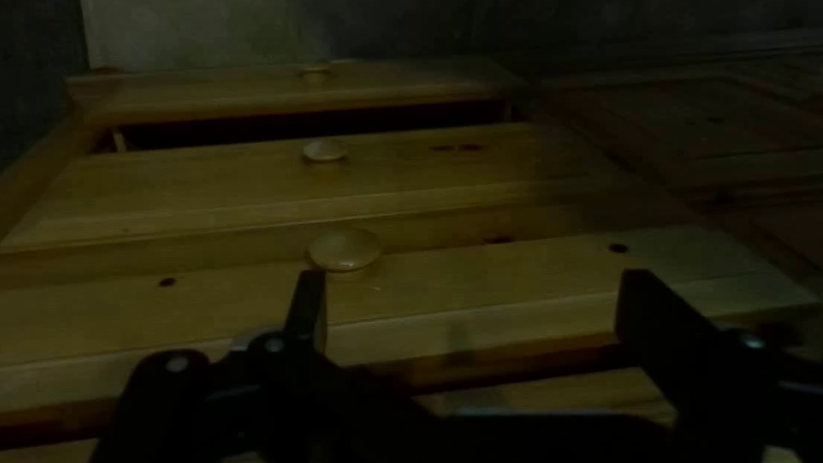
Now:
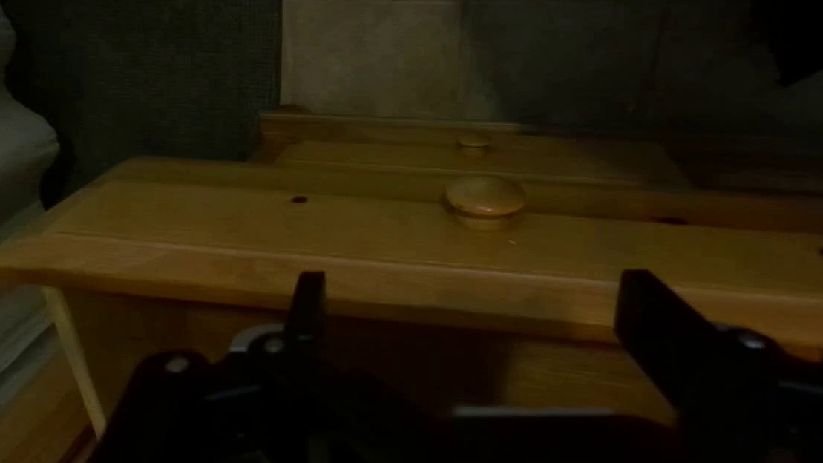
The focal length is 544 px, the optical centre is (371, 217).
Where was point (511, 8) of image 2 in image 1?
out of view
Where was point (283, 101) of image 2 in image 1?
[93, 64]
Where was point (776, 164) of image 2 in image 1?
[584, 72]
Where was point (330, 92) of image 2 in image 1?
[148, 49]
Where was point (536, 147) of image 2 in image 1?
[376, 71]
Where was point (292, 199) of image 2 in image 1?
moved
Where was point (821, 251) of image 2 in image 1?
moved
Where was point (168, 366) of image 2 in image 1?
on the gripper
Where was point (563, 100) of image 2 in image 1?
[394, 34]
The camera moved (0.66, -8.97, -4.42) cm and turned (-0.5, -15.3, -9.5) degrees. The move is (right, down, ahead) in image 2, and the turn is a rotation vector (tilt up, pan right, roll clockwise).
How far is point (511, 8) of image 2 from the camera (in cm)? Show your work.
Same point in image 1: out of view, so can't triangulate
Depth by eye: about 85.5 cm
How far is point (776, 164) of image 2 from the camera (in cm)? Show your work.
Same point in image 1: (584, 72)
Lens distortion: small
Without the rotation = (584, 72) rotated by (0.5, 15.3, 9.5) degrees = (804, 99)
Parallax in y = 99 - 164 = -65 px
Pixels from centre = 99 - 217 = -118 px
Depth = (focal length * move down - pixels from centre * move ahead) / parallax = (544 * (-8.97) - (-118) * (-4.42)) / (-65) = (-4879.68 - 521.56) / (-65) = -5401.24 / (-65) = 83.1 cm
